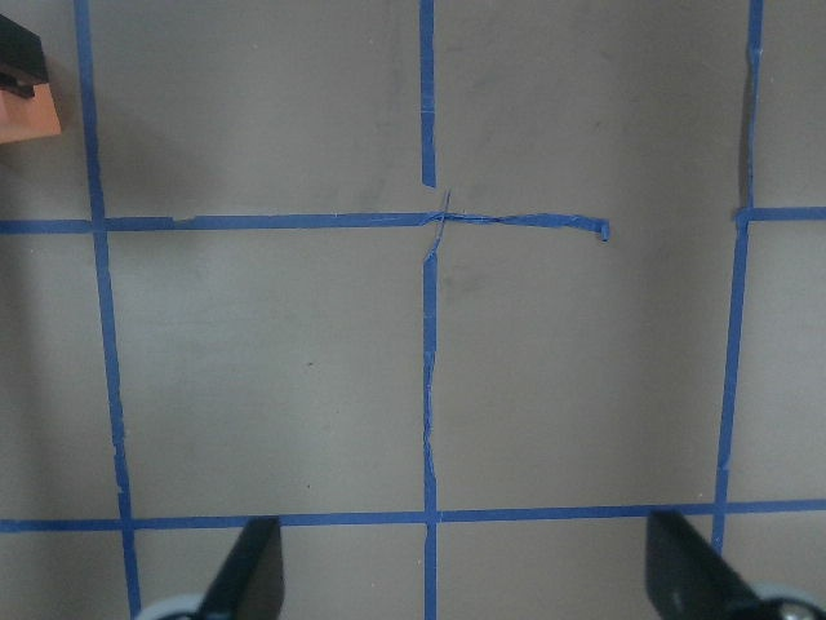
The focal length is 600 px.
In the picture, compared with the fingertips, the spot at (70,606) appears lower.
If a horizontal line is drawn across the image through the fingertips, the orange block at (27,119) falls above it.
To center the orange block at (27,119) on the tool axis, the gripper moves 27.6 centimeters left and 16.2 centimeters up.
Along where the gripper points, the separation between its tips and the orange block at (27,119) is 25.7 centimeters.
